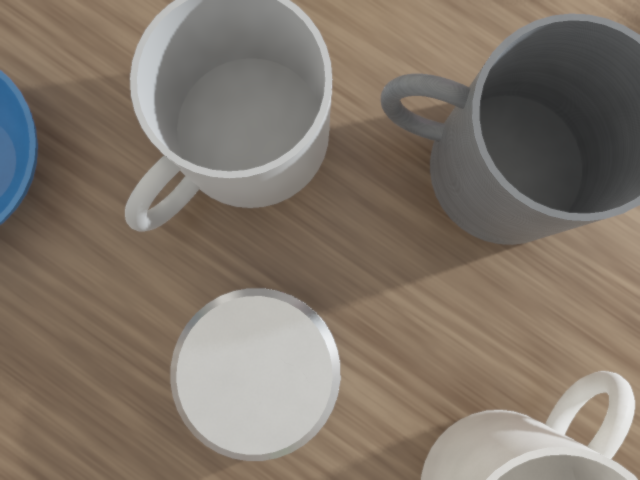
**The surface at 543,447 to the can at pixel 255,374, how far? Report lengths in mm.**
135

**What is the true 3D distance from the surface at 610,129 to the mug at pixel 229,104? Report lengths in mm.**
203

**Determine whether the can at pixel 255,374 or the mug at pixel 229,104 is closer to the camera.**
can

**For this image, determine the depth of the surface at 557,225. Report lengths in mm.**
266

